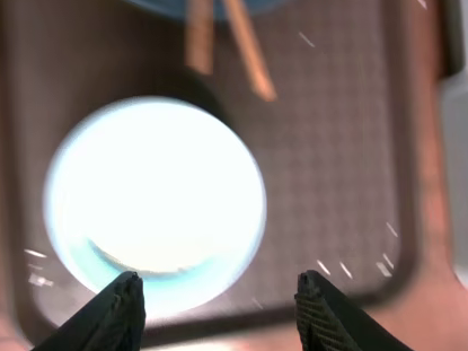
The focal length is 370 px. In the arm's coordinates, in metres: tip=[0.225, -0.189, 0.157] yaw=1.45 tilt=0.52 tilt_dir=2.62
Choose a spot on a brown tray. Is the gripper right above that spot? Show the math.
Brown tray: at (91, 52)
Spot straight below the gripper: (163, 216)
Error right in the image ≈ -0.050 m
Error up in the image ≈ 0.110 m
Image right, in the arm's axes = (cos(yaw), sin(yaw)) = (cos(1.45), sin(1.45)) = (0.121, 0.993)
Image up, in the arm's axes = (-sin(yaw), cos(yaw)) = (-0.993, 0.121)
Move = error right * image right + error up * image up = -0.050 * (0.121, 0.993) + 0.110 * (-0.993, 0.121) = (-0.115, -0.036) m
Target = tip + move = (0.225, -0.189) + (-0.115, -0.036) = (0.110, -0.225) m
Distance to move = sqrt((-0.115)^2 + (-0.036)^2) = 0.121 m
Lined up (within 0.02 m)? 0.121 >= 0.02, so no
